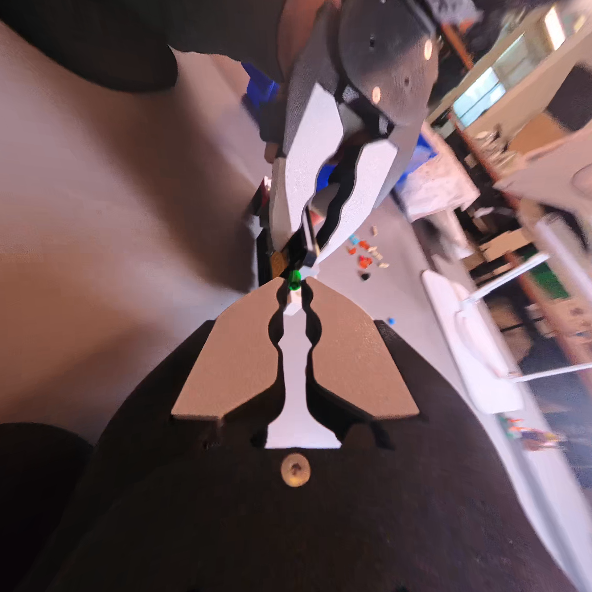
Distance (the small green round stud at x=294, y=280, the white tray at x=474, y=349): 0.372 meters
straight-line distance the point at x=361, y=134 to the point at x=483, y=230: 2.748 meters
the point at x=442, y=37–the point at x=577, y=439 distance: 3.304 meters
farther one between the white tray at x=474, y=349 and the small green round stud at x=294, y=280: the white tray
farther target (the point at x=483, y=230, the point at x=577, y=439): the point at x=483, y=230
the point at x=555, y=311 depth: 1.330 meters
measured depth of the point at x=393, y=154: 0.164 meters
